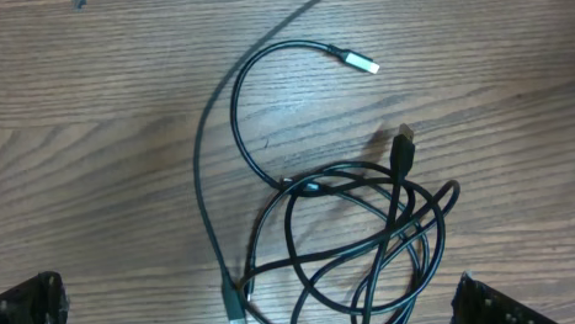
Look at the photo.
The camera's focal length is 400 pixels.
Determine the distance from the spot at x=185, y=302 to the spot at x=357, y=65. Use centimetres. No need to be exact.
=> 23
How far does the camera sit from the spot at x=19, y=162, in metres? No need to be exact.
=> 0.29
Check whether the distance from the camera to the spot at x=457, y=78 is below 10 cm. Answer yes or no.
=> No.
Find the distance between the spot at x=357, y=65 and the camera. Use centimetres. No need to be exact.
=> 31
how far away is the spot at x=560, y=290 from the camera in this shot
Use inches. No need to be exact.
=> 14
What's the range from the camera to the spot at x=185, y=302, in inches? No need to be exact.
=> 13
